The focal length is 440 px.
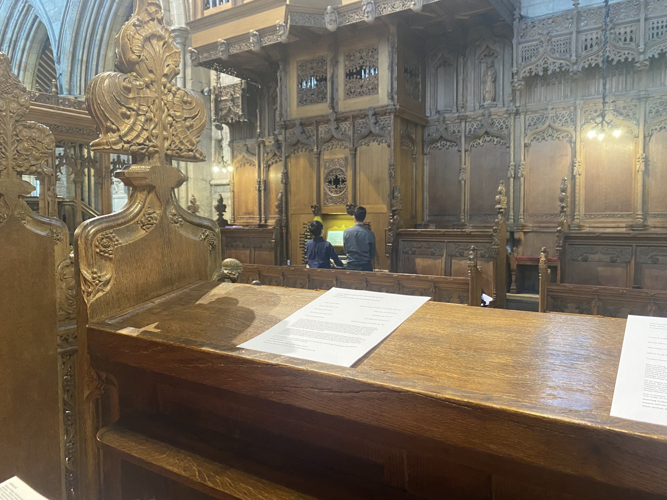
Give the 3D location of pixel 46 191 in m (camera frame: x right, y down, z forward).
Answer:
(-4.60, -0.93, 7.03)

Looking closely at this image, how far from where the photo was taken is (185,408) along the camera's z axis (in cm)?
171

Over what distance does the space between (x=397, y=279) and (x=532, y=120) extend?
18.1 ft

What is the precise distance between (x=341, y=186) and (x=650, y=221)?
561 cm

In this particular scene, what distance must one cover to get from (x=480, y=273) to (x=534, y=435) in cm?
387

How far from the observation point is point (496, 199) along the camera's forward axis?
7.06 metres

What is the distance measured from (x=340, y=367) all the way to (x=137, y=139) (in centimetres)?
123

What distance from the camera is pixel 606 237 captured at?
6145mm

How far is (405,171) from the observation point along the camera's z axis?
9023 mm

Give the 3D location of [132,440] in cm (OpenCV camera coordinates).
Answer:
(-71, 67, 155)

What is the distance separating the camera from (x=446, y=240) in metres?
7.01

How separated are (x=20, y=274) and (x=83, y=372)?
2.87 feet

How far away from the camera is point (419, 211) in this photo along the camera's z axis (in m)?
9.48

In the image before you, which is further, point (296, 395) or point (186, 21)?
point (186, 21)

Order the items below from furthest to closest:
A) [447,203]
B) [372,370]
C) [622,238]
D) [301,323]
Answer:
[447,203] → [622,238] → [301,323] → [372,370]

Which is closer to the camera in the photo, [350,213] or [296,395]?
[296,395]

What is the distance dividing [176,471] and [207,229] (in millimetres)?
1062

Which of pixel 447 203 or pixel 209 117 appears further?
pixel 209 117

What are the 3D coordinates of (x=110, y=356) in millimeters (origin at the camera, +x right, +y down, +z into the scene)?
(-779, 373, 1529)

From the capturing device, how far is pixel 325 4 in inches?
326

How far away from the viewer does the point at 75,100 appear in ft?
31.6

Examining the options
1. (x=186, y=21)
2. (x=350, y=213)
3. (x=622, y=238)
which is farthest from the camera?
(x=186, y=21)

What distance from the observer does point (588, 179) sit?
26.4 feet
